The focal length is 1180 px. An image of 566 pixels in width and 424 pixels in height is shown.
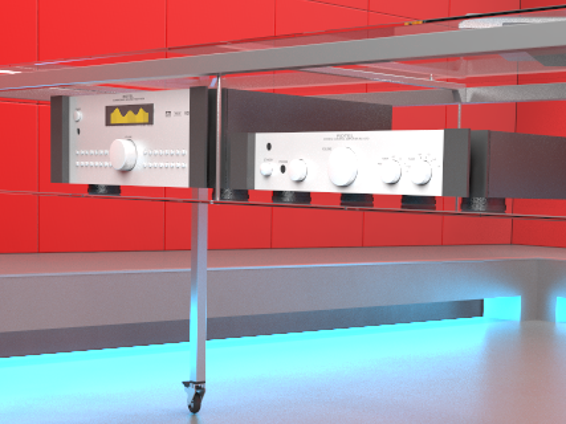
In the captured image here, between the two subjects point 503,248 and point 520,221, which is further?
point 520,221

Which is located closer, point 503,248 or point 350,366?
point 350,366

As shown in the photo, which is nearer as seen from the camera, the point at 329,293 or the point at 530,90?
the point at 530,90

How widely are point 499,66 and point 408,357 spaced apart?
191 cm

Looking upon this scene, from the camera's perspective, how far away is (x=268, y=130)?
1.75 m

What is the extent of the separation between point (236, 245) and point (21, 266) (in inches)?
51.2

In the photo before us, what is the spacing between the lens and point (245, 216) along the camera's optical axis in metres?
4.67

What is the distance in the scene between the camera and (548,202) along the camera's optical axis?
553 cm

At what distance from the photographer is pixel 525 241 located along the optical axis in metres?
5.63

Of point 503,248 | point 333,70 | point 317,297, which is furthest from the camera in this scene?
point 503,248

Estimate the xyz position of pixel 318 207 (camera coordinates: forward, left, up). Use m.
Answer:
(1.46, -0.04, 0.01)

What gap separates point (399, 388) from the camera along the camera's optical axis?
116 inches

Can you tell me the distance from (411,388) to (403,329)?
1277 mm

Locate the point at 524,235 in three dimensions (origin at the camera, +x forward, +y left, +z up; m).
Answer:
(5.64, -1.17, -0.11)

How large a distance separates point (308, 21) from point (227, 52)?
321 cm

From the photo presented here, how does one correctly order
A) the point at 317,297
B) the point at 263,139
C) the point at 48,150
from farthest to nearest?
the point at 48,150 > the point at 317,297 > the point at 263,139

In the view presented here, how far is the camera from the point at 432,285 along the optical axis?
13.8ft

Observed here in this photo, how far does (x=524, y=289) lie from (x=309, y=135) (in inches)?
125

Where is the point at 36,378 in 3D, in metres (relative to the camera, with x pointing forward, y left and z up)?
(3.05, 0.62, -0.42)

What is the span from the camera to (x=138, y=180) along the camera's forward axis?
1.84 metres

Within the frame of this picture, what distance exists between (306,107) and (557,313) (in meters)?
2.96

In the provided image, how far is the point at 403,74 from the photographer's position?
1894 millimetres

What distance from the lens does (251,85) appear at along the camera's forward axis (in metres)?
2.22
